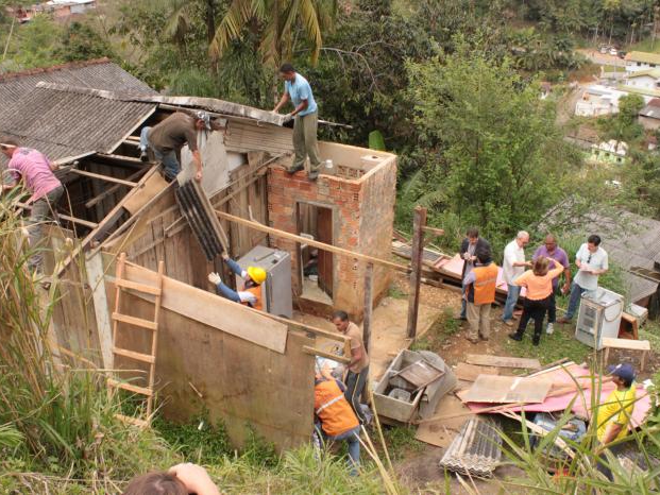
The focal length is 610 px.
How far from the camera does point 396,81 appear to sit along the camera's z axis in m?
18.8

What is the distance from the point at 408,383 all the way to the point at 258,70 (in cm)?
1163

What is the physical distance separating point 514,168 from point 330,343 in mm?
6318

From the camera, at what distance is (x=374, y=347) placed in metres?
9.92

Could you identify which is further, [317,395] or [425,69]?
[425,69]

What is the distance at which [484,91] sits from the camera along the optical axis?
1313cm

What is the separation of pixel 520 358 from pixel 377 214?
129 inches

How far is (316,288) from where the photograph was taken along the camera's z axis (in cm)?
1098

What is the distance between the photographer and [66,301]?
794 cm

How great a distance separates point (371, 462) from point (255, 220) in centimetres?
481

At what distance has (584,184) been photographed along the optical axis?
45.5 feet

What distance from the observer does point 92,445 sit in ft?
12.9

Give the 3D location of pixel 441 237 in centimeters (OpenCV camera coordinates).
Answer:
(256, -23, 1401)

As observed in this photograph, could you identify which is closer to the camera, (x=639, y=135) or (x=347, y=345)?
(x=347, y=345)

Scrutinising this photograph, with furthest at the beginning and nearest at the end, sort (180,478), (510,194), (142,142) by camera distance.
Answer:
(510,194) > (142,142) > (180,478)

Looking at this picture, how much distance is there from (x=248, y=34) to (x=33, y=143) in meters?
9.52

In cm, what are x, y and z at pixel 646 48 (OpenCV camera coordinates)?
(3545, -2230, 6792)

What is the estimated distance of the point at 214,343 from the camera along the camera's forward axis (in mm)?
7137

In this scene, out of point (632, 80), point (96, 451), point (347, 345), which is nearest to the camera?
point (96, 451)

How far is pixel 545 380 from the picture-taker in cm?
830

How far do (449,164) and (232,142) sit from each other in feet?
26.5

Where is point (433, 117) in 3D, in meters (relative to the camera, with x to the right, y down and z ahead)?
(2.32, -2.92, 13.71)

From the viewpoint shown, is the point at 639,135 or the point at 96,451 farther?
the point at 639,135
